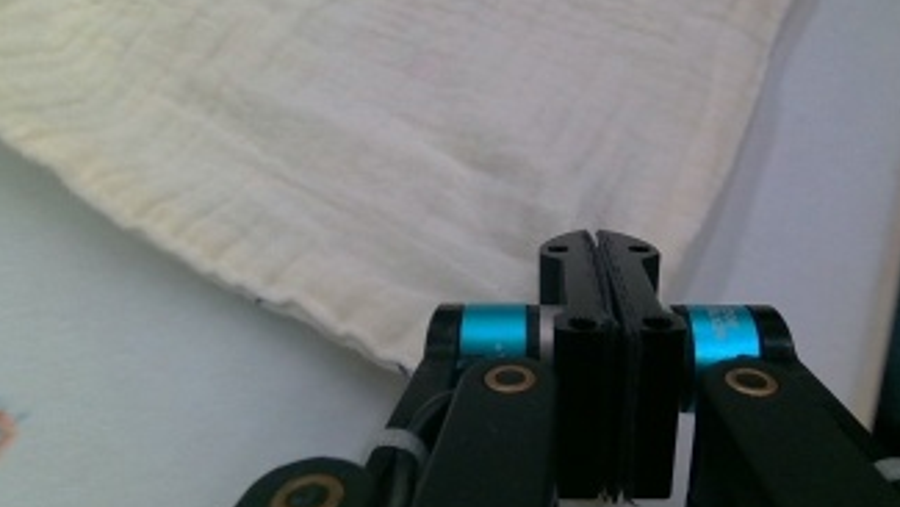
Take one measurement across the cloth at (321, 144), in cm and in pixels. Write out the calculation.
True size ≈ 18.0 cm
Edge pixels: (12, 144), (735, 144)
Size in pixels = 735 - 12 = 723 px
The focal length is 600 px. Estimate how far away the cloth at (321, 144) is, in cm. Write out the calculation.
Distance from the camera = focal length × true size / size in pixels = 600 × 18.0 / 723 = 14.9 cm
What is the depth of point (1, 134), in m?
0.146
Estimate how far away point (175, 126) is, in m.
0.152
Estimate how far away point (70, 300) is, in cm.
12.8
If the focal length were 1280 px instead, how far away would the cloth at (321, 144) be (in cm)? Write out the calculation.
Distance from the camera = focal length × true size / size in pixels = 1280 × 18.0 / 723 = 31.9 cm
